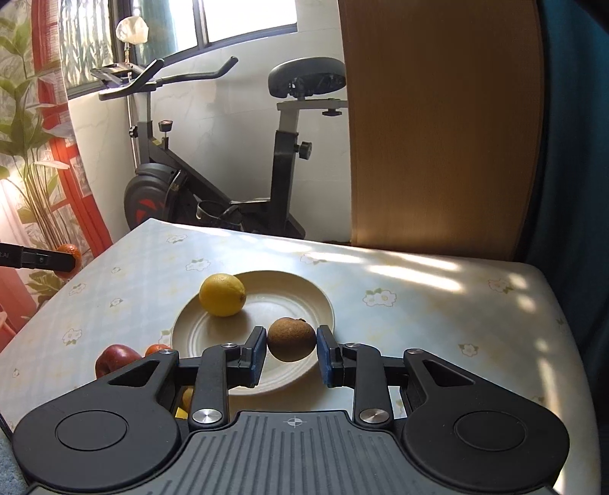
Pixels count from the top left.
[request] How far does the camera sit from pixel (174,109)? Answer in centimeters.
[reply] I'd say 109.0 cm.
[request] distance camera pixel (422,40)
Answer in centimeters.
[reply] I'd say 26.6 cm.
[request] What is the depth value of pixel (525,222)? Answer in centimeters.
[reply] The camera is 36.1 cm from pixel (525,222).
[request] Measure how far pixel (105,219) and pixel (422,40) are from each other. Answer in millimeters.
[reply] They're about 1392 mm apart.
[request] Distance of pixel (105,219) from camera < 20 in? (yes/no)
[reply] no
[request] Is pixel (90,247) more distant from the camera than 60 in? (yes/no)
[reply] no
